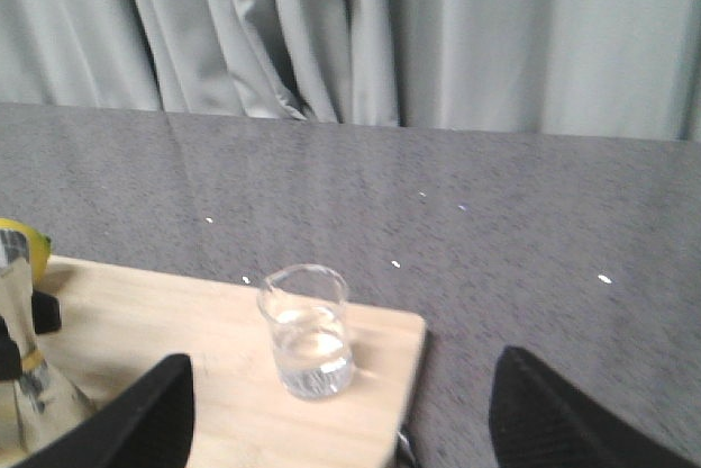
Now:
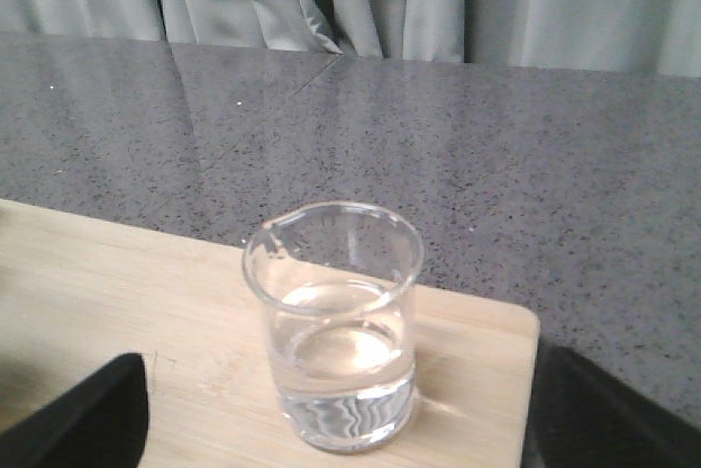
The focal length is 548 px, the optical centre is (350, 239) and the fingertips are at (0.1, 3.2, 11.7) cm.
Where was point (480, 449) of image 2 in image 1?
[386, 393]
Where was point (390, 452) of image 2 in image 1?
[339, 399]
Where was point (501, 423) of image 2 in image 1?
[398, 380]
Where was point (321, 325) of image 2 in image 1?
[299, 332]
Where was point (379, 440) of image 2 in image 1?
[332, 392]
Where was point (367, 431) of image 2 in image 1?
[326, 388]
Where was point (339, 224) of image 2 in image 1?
[306, 277]
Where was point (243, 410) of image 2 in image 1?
[259, 382]
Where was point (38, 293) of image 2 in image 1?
[123, 323]
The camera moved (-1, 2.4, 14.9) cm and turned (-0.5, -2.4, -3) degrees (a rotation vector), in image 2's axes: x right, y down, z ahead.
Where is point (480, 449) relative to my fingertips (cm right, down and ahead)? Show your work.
In image 1: (386, 393)
Lens distortion: small
Corrected for the turn = (386, 393) rotated by (0.5, 2.4, 3) degrees = (401, 391)
Shift in x = 401 - 480 = -79 px
Pixels from centre = 401 - 350 = 51 px
Depth = (focal length * move right - pixels from centre * move ahead) / shift = (548 * (-1) - 51 * 14.9) / (-79) = (-548 - 759.9) / (-79) = -1307.9 / (-79) = 16.6 cm
Right of the camera = (x - centre x) * depth / focal length = (480 - 350) * 16.6 / 548 = 3.9 cm
Down from the camera = (y - centre y) * depth / focal length = (449 - 239) * 16.6 / 548 = 6.4 cm
From the fingertips = (right, down, depth) - fingertips = (3.9, 6.4, 16.6) - (0.1, 3.2, 11.7) = (3.8, 3.2, 4.9) cm
Between the fingers? no
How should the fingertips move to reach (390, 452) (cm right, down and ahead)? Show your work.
In image 1: (339, 399)
Lens distortion: small
Corrected for the turn = (339, 399) rotated by (0.5, 2.4, 3) degrees = (354, 394)
Shift in y = 394 - 452 = -58 px
Pixels from centre = 394 - 239 = 155 px
Depth = (focal length * move down - pixels from centre * move ahead) / shift = (548 * 2.4 - 155 * 14.9) / (-58) = (1315.2 - 2309.5) / (-58) = -994.3 / (-58) = 17.1 cm
Right of the camera = (x - centre x) * depth / focal length = (390 - 350) * 17.1 / 548 = 1.2 cm
Down from the camera = (y - centre y) * depth / focal length = (452 - 239) * 17.1 / 548 = 6.6 cm
From the fingertips = (right, down, depth) - fingertips = (1.2, 6.6, 17.1) - (0.1, 3.2, 11.7) = (1.1, 3.4, 5.4) cm
Between the fingers? no
